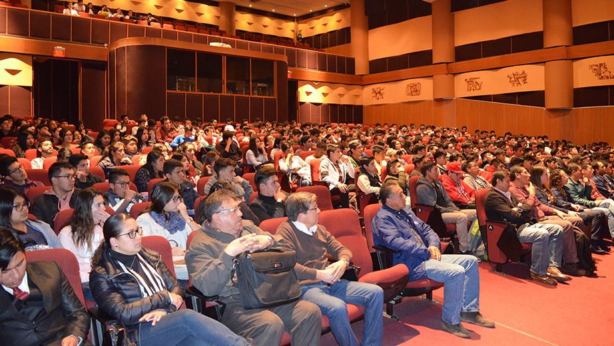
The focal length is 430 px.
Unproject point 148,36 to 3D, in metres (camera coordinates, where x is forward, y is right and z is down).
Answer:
(12.20, -4.49, -3.87)

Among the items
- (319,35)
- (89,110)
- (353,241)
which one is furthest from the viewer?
(319,35)

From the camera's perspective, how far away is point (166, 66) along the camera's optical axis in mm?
11148

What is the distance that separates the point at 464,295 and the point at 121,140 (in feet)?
18.8

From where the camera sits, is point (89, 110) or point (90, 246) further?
point (89, 110)

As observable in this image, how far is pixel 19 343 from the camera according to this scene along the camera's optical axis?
1763 millimetres

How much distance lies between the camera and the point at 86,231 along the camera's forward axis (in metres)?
2.58

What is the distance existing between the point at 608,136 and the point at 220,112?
37.3 feet

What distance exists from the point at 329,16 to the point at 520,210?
17.2 metres

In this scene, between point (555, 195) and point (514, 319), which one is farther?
point (555, 195)

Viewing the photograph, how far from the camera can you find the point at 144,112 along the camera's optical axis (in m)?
10.8

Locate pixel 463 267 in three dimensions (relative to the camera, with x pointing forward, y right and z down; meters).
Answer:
(3.13, 1.14, 0.69)

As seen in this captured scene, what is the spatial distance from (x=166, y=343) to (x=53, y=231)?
1250 millimetres

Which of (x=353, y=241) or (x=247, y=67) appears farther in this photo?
(x=247, y=67)

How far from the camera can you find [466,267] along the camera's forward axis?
316 centimetres

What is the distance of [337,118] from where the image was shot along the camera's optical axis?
1781 centimetres

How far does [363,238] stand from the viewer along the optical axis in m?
3.16

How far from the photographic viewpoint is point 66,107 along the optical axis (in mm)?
12375

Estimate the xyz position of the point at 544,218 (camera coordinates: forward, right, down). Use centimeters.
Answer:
(453, 249, 48)

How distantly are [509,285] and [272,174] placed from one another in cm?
233

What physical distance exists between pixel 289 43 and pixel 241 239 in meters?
16.2

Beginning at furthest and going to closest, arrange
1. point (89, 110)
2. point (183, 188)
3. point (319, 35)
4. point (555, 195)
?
point (319, 35) > point (89, 110) > point (555, 195) > point (183, 188)

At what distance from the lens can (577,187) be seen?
18.4ft
